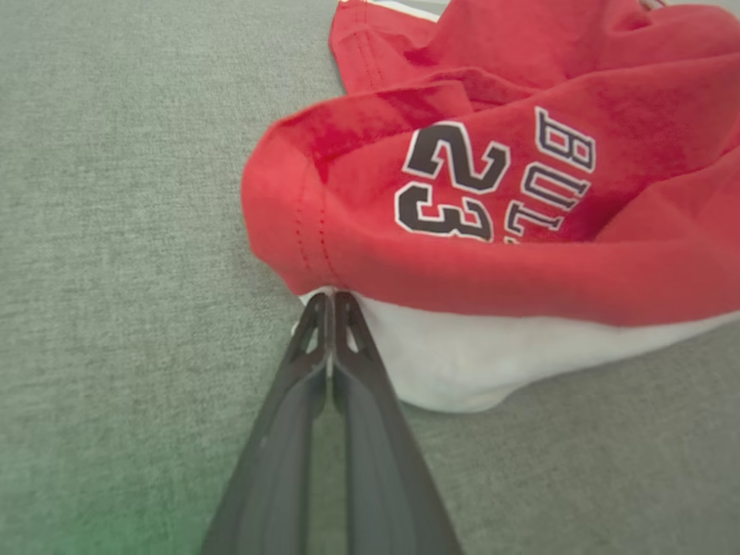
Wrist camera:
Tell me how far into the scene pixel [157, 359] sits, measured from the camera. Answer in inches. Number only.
3.6
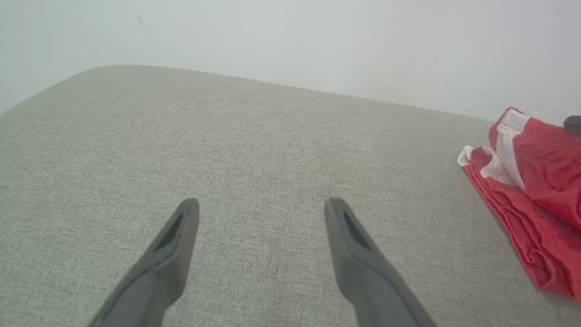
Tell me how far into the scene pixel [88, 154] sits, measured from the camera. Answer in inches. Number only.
10.1
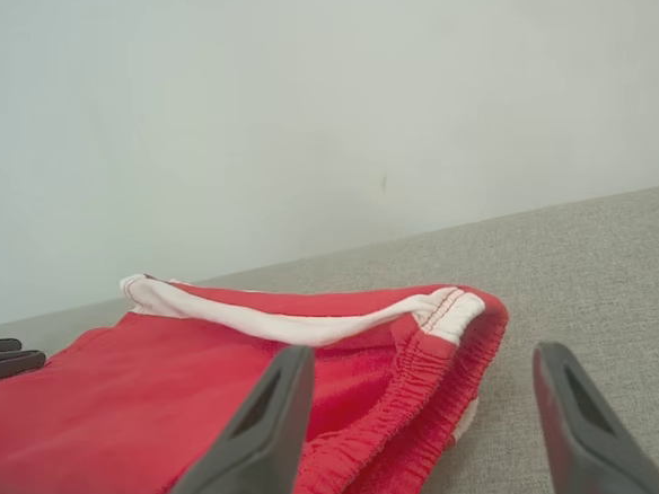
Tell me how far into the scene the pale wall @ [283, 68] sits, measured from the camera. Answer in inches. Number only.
23.1
